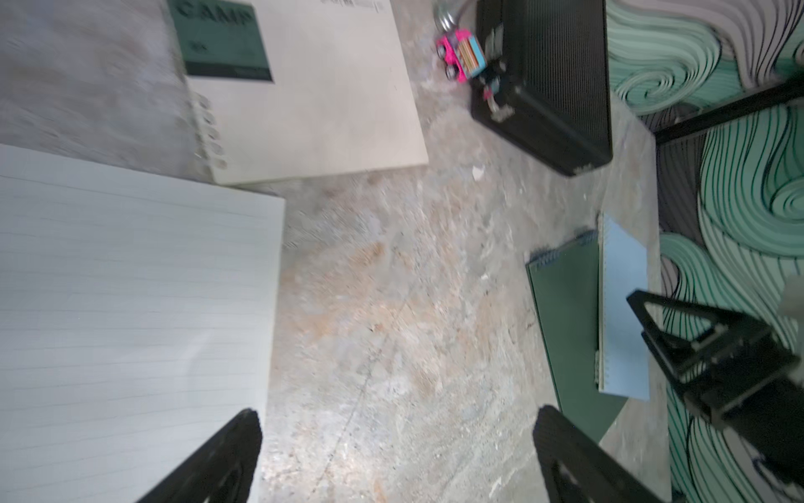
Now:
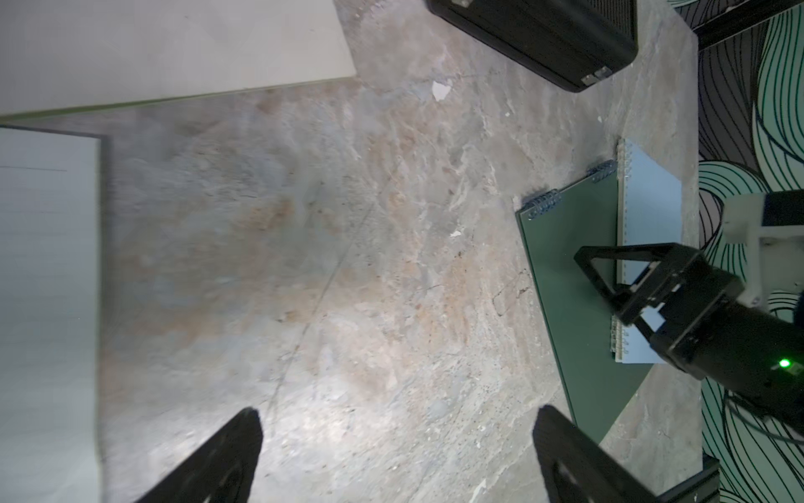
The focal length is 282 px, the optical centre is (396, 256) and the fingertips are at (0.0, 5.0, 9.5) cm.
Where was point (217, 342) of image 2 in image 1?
[333, 341]
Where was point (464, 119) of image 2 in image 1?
[492, 193]
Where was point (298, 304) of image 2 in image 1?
[383, 319]
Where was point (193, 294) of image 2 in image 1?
[322, 305]
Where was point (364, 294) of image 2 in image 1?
[424, 316]
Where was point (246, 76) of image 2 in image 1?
[366, 161]
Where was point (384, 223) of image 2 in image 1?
[438, 265]
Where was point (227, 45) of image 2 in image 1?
[355, 140]
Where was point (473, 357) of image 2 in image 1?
[494, 374]
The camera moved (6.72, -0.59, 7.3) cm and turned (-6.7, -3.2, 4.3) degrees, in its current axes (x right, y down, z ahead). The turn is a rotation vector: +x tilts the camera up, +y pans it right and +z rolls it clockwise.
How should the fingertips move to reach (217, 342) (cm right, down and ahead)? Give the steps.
In image 1: (333, 341)
Lens distortion: small
Corrected for the turn = (333, 341) rotated by (6.7, 3.2, -4.3) degrees = (356, 309)
Parallax in x = 356 − 217 = 139 px
Pixels from centre = 356 − 396 = -40 px
Depth = (focal length × move right − pixels from centre × move ahead) ÷ parallax = (282 × 6.72 − (-40) × 7.3) ÷ 139 = (1895.04 − (-292)) ÷ 139 = 2187.04 ÷ 139 = 15.7 cm
Right of the camera ≈ -9.9 cm
Down from the camera ≈ 4.5 cm
Offset = (right, down, depth) − fingertips = (-9.9, 4.5, 15.7) − (0.0, 5.0, 9.5) = (-9.9, -0.5, 6.2) cm
Between the fingers? no
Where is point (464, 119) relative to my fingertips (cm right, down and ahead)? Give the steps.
In image 1: (492, 193)
Lens distortion: small
Corrected for the turn = (492, 193) rotated by (6.7, 3.2, -4.3) degrees = (507, 147)
Parallax in x = 507 − 464 = 43 px
Pixels from centre = 507 − 396 = 111 px
Depth = (focal length × move right − pixels from centre × move ahead) ÷ parallax = (282 × 6.72 − 111 × 7.3) ÷ 43 = (1895.04 − 810.3) ÷ 43 = 1084.74 ÷ 43 = 25.2 cm
Right of the camera ≈ 6.1 cm
Down from the camera ≈ -11.5 cm
Offset = (right, down, depth) − fingertips = (6.1, -11.5, 25.2) − (0.0, 5.0, 9.5) = (6.1, -16.5, 15.7) cm
Between the fingers? no
